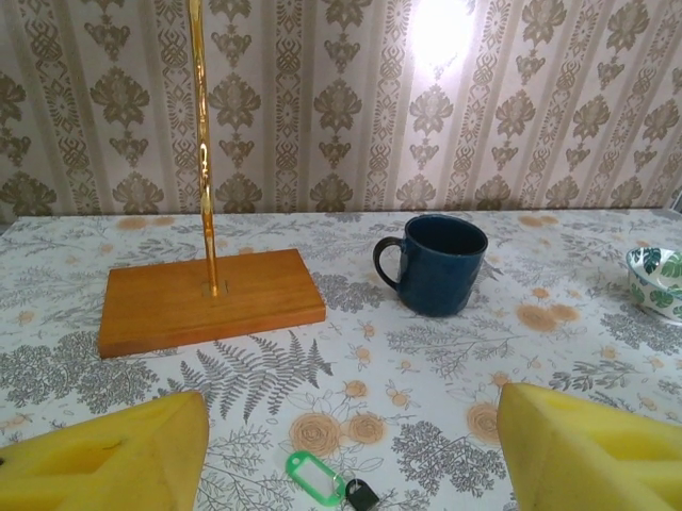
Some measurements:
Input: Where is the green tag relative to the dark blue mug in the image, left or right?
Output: left
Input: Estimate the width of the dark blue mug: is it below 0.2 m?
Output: Yes
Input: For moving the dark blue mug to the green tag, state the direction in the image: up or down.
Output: down
